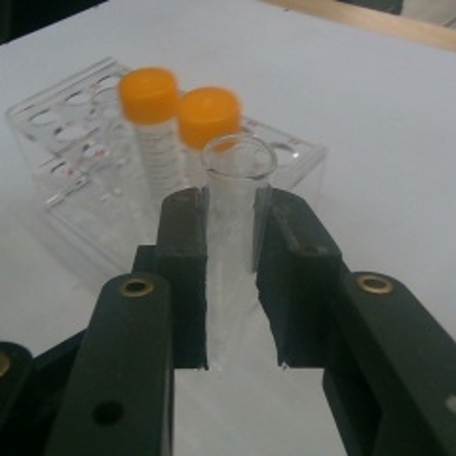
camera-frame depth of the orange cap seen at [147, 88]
Approx. 138 mm.
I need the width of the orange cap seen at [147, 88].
Approx. 19 mm.
